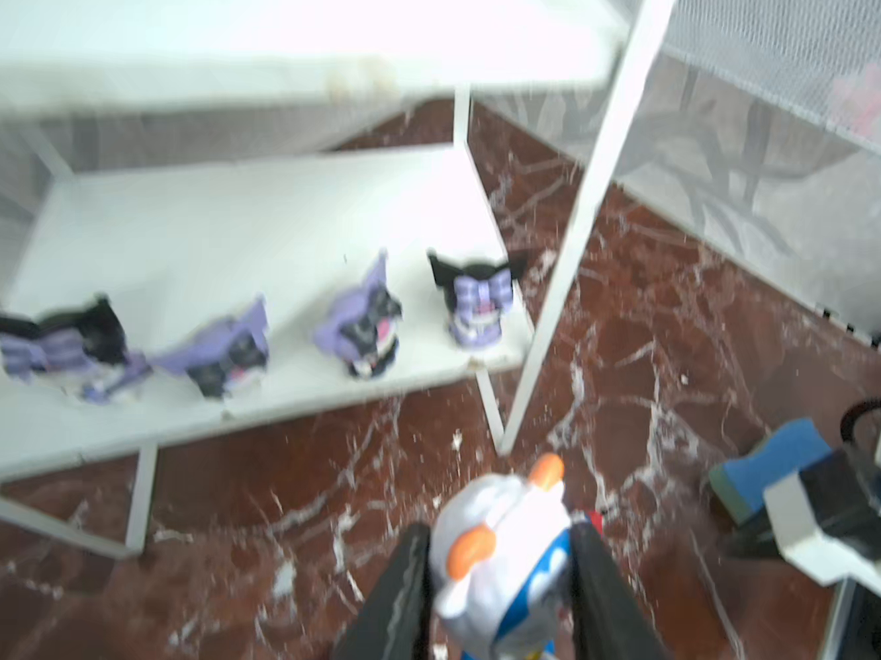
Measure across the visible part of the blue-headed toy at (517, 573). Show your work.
True size ≈ 2.4 cm
Opposite edges: (432, 573), (566, 573)
Size in pixels = 566 - 432 = 134 px
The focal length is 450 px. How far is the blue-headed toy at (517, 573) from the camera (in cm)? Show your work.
Distance = focal length · true size / size in pixels = 450 · 2.4 / 134 = 8.1 cm
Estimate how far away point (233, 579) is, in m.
0.324
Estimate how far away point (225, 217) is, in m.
0.304
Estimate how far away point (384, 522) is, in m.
0.357
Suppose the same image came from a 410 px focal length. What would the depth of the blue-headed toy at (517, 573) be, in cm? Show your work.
Distance = focal length · true size / size in pixels = 410 · 2.4 / 134 = 7.3 cm
